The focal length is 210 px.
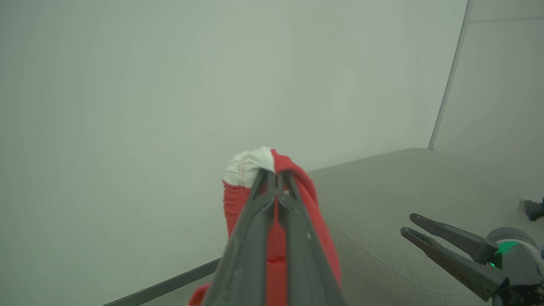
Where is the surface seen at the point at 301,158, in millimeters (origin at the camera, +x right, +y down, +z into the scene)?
(113, -11, 806)

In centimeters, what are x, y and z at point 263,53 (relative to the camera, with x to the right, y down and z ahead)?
(-2.7, -30.9, 58.3)

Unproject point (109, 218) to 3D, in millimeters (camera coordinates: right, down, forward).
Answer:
(-403, 142, 484)

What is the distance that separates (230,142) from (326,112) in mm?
412

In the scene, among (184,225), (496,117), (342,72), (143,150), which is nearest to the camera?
(143,150)

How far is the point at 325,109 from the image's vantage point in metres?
0.793

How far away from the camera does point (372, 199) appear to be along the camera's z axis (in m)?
0.599

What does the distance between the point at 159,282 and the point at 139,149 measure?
429mm

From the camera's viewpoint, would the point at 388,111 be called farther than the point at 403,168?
Yes

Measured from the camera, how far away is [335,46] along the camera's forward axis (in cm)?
71.9

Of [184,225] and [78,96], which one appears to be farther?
[184,225]

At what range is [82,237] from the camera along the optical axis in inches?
18.14

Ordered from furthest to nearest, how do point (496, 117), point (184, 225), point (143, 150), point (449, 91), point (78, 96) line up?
point (449, 91) > point (496, 117) > point (184, 225) > point (143, 150) > point (78, 96)

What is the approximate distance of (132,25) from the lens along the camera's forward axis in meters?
0.400

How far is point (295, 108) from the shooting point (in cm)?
71.1

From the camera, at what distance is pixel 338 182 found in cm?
69.8

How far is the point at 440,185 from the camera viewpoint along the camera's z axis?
70.1 centimetres

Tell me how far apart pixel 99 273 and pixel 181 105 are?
49.1cm

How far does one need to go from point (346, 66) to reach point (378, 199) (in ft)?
1.673

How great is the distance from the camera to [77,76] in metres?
0.377

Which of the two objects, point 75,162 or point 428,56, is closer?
point 75,162

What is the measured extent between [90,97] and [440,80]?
175.6cm

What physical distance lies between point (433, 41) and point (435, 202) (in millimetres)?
1017
